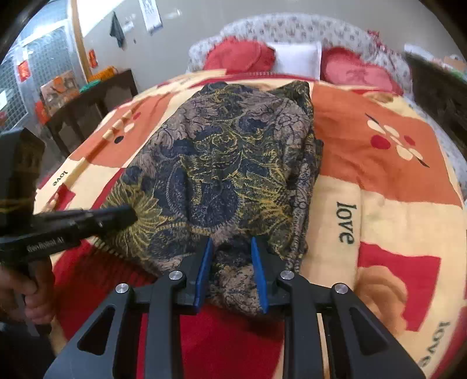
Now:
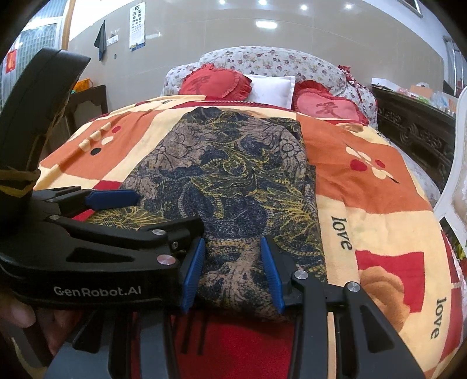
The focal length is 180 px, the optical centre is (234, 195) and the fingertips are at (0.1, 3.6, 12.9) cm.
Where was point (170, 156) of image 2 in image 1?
[171, 131]
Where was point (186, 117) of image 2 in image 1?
[195, 93]
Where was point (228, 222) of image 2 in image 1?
[202, 209]
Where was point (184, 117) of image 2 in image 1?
[194, 95]
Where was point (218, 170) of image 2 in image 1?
[208, 148]
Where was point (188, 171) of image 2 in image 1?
[180, 146]
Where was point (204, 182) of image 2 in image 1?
[191, 165]
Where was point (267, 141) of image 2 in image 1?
[265, 118]
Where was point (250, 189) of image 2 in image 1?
[230, 171]
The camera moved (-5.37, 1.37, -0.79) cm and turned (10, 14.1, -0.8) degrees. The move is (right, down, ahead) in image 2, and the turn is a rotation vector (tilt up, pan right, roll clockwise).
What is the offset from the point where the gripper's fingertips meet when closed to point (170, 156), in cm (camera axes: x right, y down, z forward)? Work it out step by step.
Same point in image 1: (171, 131)
Lens distortion: small
With the camera's turn undone = (171, 131) rotated by (-10, -14.1, 0.8) degrees = (121, 158)
Shift in x = 121 - 170 = -49 px
Pixels from centre = 121 - 234 = -113 px
Depth = (focal length × move right - pixels from centre × move ahead) / shift = (180 × (-5.37) - (-113) × (-0.79)) / (-49) = (-966.6 - 89.27) / (-49) = -1055.87 / (-49) = 21.5 cm
Right of the camera ≈ -8.1 cm
Down from the camera ≈ -5.0 cm
From the fingertips = (right, down, depth) - fingertips = (-8.1, -5.0, 21.5) - (0.1, 3.6, 12.9) = (-8.2, -8.6, 8.6) cm
Would closing now pinch that exact spot? no
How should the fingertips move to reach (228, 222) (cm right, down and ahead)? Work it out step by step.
Same point in image 1: (202, 209)
Lens distortion: small
With the camera's turn undone = (202, 209) rotated by (-10, -14.1, 0.8) degrees = (151, 243)
Shift in x = 151 - 228 = -77 px
Pixels from centre = 151 - 234 = -83 px
Depth = (focal length × move right - pixels from centre × move ahead) / shift = (180 × (-5.37) - (-83) × (-0.79)) / (-77) = (-966.6 - 65.57) / (-77) = -1032.17 / (-77) = 13.4 cm
Right of the camera = (x - centre x) × depth / focal length = (228 - 234) × 13.4 / 180 = -0.4 cm
Down from the camera = (y - centre y) × depth / focal length = (222 - 195) × 13.4 / 180 = 2.0 cm
From the fingertips = (right, down, depth) - fingertips = (-0.4, 2.0, 13.4) - (0.1, 3.6, 12.9) = (-0.5, -1.6, 0.5) cm
Would closing now pinch that exact spot? maybe
